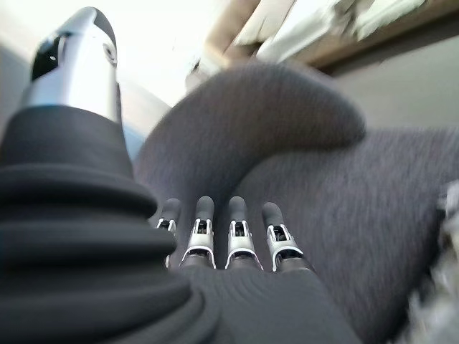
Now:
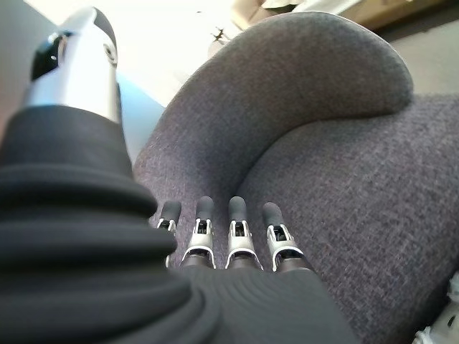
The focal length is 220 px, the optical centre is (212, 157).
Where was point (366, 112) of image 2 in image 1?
[327, 144]
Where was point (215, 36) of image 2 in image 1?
[193, 65]
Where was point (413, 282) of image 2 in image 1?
[378, 306]
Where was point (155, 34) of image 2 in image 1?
[134, 66]
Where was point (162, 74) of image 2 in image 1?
[141, 104]
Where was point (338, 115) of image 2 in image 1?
[305, 146]
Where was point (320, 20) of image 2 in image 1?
[281, 67]
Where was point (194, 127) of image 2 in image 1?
[174, 158]
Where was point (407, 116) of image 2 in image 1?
[361, 149]
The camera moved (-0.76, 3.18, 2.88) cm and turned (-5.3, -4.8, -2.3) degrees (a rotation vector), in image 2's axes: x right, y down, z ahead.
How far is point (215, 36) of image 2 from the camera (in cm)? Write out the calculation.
Match in image 1: (193, 65)
Lens distortion: small
Corrected for the turn = (193, 65) rotated by (5.3, 4.8, 2.3) degrees = (215, 40)
Disparity in y = 40 - 36 = 4 px, too small to triangulate
Estimated depth ≈ 187.5 cm
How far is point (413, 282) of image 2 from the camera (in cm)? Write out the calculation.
Match in image 1: (378, 306)
Lens distortion: small
Corrected for the turn = (378, 306) rotated by (5.3, 4.8, 2.3) degrees = (392, 293)
Disparity in x = 392 - 413 = -21 px
Pixels from centre = 392 - 212 = 180 px
Depth = (focal length * move right - pixels from centre * move ahead) / disparity = (220 * (-0.76) - 180 * 2.88) / (-21) = (-167.2 - 518.4) / (-21) = -685.6 / (-21) = 32.6 cm
